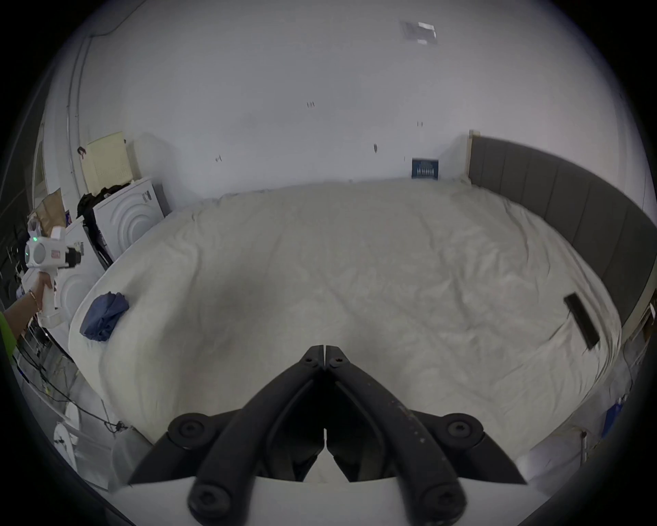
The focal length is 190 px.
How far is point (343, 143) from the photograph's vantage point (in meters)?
0.96

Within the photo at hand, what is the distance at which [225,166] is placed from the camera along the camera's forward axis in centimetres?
104.4

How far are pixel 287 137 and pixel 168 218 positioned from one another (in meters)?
0.87

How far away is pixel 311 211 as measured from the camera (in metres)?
0.66

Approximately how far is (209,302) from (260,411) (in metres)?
0.37

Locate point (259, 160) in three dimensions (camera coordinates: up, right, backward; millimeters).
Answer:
(624, -419, -1024)

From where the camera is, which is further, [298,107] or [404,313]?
[298,107]

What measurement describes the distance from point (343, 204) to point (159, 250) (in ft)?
2.42

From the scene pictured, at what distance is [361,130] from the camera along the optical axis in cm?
90.6

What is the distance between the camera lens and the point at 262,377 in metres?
0.23

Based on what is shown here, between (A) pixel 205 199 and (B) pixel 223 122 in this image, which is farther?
(A) pixel 205 199

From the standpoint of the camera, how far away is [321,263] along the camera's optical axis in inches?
16.34

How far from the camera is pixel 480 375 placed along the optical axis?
18.5 centimetres

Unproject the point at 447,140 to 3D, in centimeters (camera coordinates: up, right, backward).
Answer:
(73.5, 71.4, -86.9)

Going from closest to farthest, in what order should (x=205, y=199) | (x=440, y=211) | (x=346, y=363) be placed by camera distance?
(x=346, y=363) < (x=440, y=211) < (x=205, y=199)

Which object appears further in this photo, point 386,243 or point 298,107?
point 298,107

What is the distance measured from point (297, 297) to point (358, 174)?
3.117ft

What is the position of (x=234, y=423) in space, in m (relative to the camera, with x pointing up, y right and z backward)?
(-0.051, -0.030, -0.043)

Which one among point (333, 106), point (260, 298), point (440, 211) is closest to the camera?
point (260, 298)

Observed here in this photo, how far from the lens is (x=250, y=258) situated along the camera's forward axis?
1.500 feet

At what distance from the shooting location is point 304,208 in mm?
695

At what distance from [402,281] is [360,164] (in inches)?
35.67

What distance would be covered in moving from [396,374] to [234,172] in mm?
1318
